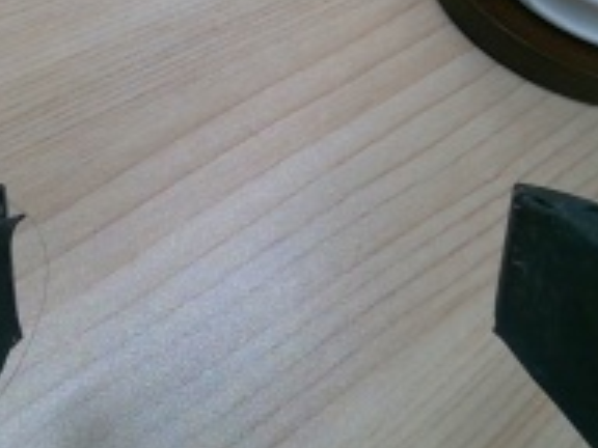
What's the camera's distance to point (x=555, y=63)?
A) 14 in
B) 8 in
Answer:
B)
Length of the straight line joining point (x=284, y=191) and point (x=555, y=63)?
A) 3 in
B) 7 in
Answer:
A)
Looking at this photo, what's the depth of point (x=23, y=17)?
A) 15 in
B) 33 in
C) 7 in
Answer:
C)
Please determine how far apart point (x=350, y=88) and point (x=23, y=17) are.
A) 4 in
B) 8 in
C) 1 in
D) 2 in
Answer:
A)
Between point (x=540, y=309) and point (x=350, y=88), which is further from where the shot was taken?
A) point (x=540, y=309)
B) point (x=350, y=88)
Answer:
B)
